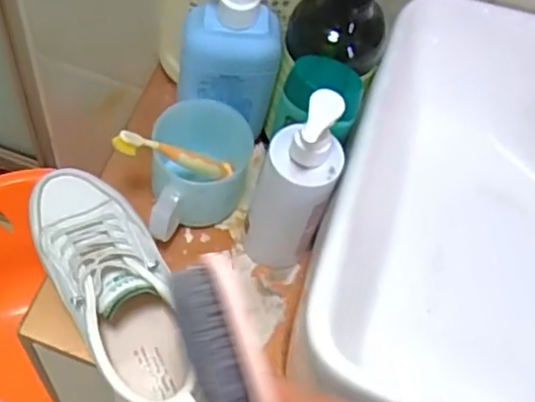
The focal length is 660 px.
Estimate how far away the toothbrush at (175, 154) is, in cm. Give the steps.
Edges: (112, 138), (230, 175)
Actual span across the line of sight ≈ 10.5 cm
Apparent span = √((230 - 112)² + (175 - 138)²) = 124 px
Depth = focal length · actual span / apparent span = 660 · 10.5 / 124 = 55.9 cm
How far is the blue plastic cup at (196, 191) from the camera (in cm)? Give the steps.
Edges: (200, 98), (200, 227)
Actual span across the line of sight ≈ 11.0 cm
Apparent span = 227 - 98 = 129 px
Depth = focal length · actual span / apparent span = 660 · 11.0 / 129 = 56.3 cm
